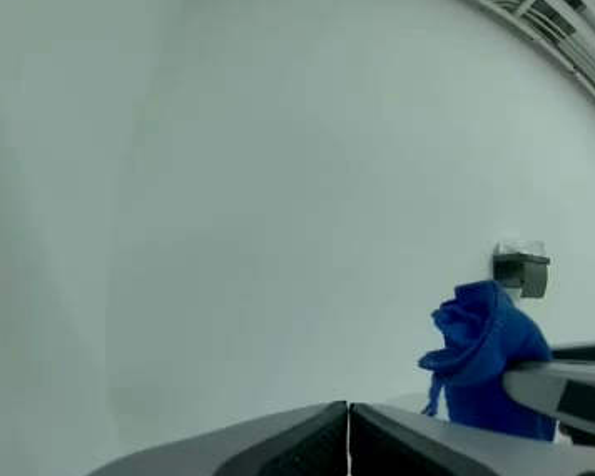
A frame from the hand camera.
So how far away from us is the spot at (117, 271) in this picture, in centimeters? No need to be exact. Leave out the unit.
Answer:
52
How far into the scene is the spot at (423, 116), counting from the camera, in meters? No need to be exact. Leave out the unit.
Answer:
0.71
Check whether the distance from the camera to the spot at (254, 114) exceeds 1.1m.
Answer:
No
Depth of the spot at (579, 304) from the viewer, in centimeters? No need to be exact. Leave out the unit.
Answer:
66
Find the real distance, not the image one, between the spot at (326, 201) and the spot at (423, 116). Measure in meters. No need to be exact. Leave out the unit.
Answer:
0.45
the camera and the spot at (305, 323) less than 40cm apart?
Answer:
No
